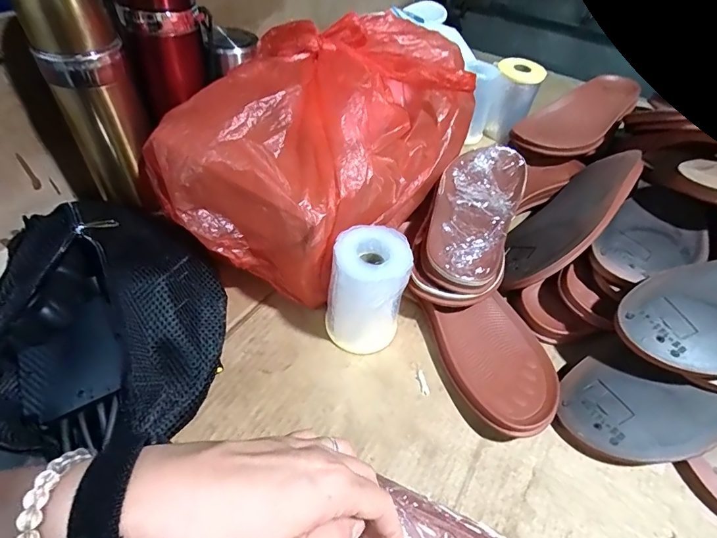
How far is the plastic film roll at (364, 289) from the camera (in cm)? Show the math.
Opposite edges: (376, 225), (362, 354)
Real span ≈ 11.6 cm
Span in pixels = sqrt((376 - 362)^2 + (354 - 225)^2) = 130 px
Focal length ≈ 400 px
Distance from the camera = focal length * real span / span in pixels = 400 * 11.6 / 130 = 35.7 cm
